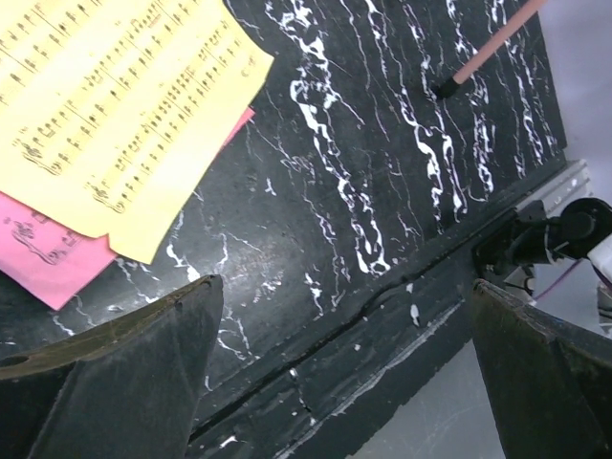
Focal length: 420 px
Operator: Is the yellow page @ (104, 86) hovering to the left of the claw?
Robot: Yes.
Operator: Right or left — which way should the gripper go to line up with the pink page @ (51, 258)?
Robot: Left.
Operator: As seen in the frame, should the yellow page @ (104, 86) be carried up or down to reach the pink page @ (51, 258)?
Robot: Down.
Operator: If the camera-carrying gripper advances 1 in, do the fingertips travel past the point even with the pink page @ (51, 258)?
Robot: No.
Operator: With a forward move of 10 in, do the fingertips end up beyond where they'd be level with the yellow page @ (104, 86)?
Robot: Yes.
